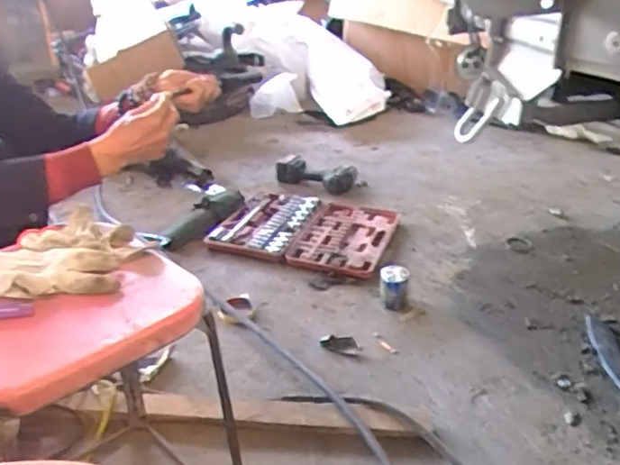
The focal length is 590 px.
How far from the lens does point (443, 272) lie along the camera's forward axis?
151.2cm

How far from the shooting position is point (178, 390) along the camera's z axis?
3.773ft

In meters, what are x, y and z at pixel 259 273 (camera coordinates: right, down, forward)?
(-0.126, 0.103, 1.493)

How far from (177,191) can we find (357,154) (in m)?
0.639

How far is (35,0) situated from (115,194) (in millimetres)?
1104

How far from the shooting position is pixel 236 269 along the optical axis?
150.4 centimetres

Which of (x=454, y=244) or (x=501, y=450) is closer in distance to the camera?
(x=501, y=450)

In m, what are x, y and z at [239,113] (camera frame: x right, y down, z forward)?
(-0.297, -0.498, 2.485)

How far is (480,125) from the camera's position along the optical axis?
1.257 meters

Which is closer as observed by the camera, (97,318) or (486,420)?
(97,318)

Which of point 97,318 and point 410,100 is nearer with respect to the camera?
point 97,318

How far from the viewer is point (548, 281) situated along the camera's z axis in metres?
1.485

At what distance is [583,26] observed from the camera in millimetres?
997

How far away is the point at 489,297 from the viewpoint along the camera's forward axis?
141.1cm

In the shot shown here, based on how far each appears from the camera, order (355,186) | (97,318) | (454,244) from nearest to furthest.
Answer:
(97,318) < (454,244) < (355,186)

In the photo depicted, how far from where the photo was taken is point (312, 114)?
239.6 cm

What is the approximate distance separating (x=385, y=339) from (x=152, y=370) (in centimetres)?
49.4

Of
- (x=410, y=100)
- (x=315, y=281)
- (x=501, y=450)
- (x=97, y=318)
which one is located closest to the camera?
(x=97, y=318)

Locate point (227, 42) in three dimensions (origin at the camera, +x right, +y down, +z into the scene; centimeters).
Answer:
(-32.9, -75.7, 235.8)

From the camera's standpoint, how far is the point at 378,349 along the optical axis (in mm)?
1263

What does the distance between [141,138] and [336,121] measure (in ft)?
4.844

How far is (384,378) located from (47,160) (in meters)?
0.746

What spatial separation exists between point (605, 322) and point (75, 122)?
1.225m
